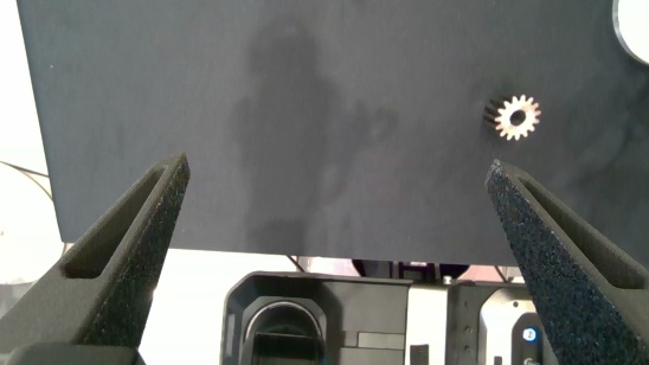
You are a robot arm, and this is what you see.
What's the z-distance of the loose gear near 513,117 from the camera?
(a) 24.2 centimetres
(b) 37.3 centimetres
(b)
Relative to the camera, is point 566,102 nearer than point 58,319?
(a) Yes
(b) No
(b)
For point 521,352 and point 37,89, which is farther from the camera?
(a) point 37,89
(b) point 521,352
(b)
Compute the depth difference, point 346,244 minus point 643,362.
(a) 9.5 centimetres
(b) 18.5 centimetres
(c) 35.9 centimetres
(c)
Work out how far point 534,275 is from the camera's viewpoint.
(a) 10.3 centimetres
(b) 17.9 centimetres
(a)
